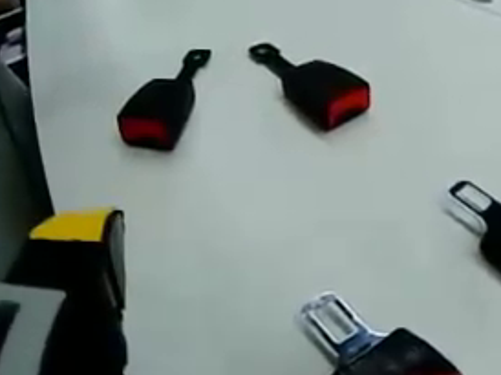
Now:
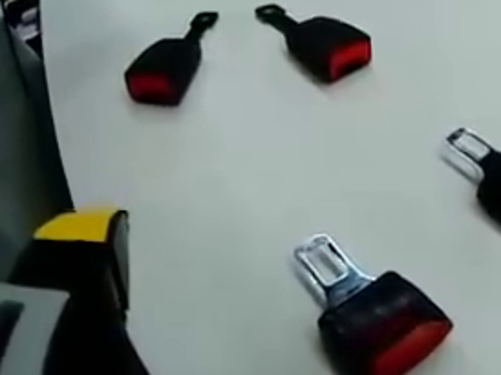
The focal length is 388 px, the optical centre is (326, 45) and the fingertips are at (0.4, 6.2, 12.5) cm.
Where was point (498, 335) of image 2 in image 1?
out of view
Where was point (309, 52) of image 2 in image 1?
[307, 97]
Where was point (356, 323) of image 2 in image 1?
out of view
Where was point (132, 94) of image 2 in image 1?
[125, 137]
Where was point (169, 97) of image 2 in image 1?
[163, 142]
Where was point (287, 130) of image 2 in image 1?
[287, 181]
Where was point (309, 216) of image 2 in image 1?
[314, 273]
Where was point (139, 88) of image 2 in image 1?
[132, 132]
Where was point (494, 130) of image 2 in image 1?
[494, 178]
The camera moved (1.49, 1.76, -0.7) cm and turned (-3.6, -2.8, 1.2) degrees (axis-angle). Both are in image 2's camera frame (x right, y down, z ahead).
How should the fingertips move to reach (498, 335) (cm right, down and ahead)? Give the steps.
Match in image 1: out of view, so can't triangulate
Depth ≈ 14.1 cm
Right of the camera ≈ 8.7 cm
Down from the camera ≈ 14.8 cm
Offset = (right, down, depth) - fingertips = (8.7, 14.8, 14.1) - (0.4, 6.2, 12.5) = (8.3, 8.6, 1.6) cm
Between the fingers? no
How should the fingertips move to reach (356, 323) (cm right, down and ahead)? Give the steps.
Match in image 1: out of view, so can't triangulate
Depth ≈ 13.3 cm
Right of the camera ≈ 1.2 cm
Down from the camera ≈ 11.8 cm
Offset = (right, down, depth) - fingertips = (1.2, 11.8, 13.3) - (0.4, 6.2, 12.5) = (0.8, 5.6, 0.8) cm
Between the fingers? no
